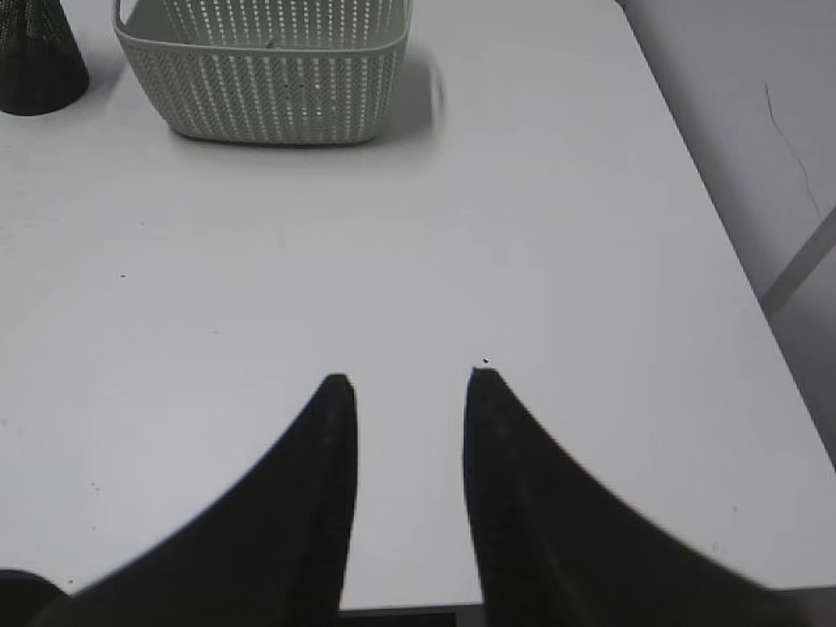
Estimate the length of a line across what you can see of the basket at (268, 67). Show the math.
Physical span ~ 18.0 cm
Edges: (135, 73), (397, 73)
Span in pixels = 397 - 135 = 262 px
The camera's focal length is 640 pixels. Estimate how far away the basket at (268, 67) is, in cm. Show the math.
Depth = focal length * physical span / span in pixels = 640 * 18.0 / 262 = 44.0 cm
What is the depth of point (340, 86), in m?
0.443
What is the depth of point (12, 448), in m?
0.339
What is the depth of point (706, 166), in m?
0.530
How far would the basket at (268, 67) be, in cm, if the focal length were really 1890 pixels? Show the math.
Depth = focal length * physical span / span in pixels = 1890 * 18.0 / 262 = 129.8 cm
